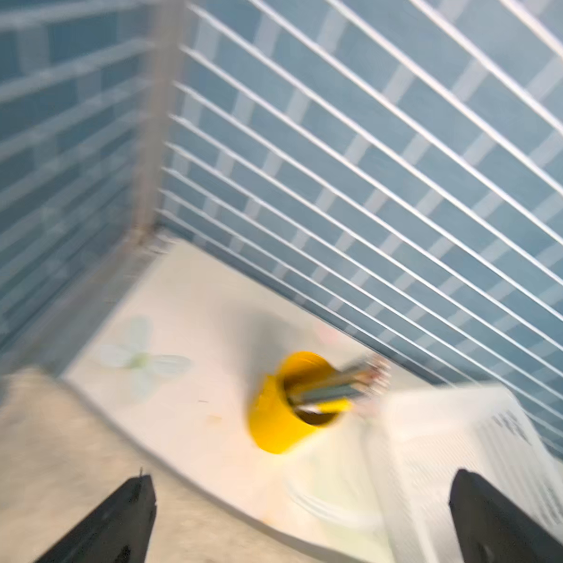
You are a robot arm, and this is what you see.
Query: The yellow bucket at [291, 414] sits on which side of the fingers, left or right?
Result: Left for the yellow bucket at [291, 414].
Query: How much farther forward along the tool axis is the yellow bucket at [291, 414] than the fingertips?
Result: 20.3 centimetres.
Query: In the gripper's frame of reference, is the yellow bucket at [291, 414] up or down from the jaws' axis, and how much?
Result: Move 18.6 centimetres down.
